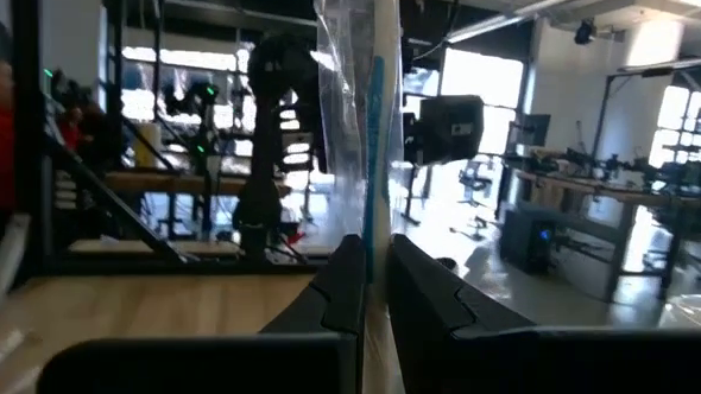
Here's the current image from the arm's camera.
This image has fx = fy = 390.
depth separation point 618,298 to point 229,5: 3 ft.
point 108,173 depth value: 5 ft.
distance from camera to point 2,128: 5 ft.
